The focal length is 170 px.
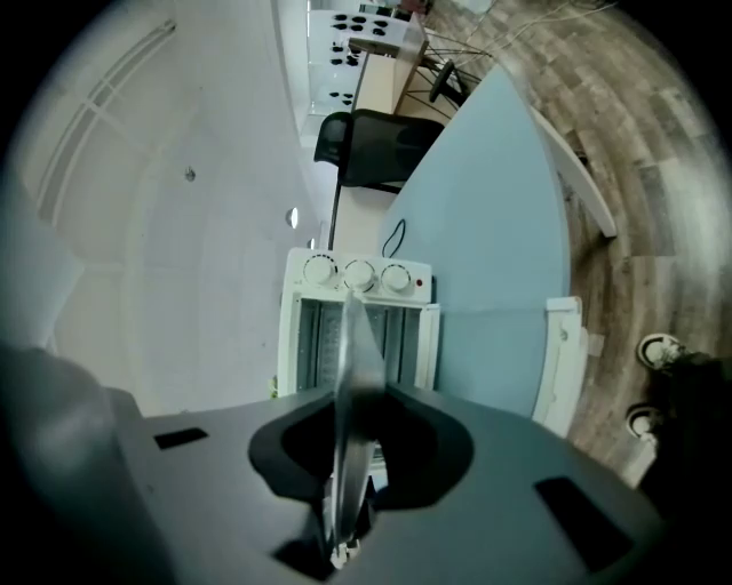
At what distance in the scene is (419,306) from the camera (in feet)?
0.998

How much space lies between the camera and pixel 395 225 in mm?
634

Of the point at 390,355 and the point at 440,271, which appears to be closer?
the point at 440,271

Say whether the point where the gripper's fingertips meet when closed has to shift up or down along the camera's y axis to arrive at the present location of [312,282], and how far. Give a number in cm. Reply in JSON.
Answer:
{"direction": "up", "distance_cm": 7.5}

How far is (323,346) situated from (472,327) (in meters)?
0.262

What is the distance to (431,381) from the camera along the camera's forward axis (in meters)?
0.273

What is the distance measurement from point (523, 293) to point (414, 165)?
34.26 inches

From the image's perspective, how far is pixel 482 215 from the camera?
0.715ft

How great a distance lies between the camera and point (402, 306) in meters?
0.299

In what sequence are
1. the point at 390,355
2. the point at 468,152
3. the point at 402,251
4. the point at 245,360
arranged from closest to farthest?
the point at 468,152 < the point at 390,355 < the point at 402,251 < the point at 245,360

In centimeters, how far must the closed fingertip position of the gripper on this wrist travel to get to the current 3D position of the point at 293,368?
19.6

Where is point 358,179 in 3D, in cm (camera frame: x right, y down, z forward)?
(-4.3, -58.5, 76.9)

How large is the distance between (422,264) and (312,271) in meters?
0.191

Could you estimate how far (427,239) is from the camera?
387mm

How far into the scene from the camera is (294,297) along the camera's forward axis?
0.262m

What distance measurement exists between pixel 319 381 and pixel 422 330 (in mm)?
223

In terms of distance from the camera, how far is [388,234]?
723mm

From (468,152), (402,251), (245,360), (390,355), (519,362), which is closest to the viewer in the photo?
(519,362)

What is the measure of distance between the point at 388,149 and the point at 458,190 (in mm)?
728

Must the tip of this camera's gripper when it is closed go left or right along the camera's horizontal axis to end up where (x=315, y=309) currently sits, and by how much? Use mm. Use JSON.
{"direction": "left", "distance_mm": 94}

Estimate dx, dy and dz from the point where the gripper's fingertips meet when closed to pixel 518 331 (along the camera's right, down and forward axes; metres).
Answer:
(0.174, -0.014, 0.046)

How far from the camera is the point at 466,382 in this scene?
0.719 ft

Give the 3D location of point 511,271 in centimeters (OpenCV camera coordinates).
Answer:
(17.1, -3.0, 16.9)

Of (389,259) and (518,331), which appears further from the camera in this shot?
(389,259)

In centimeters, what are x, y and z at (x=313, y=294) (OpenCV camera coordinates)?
(-8.4, -0.4, 26.8)

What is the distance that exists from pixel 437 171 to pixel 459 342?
1.243ft

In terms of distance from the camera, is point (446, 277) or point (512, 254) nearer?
point (512, 254)
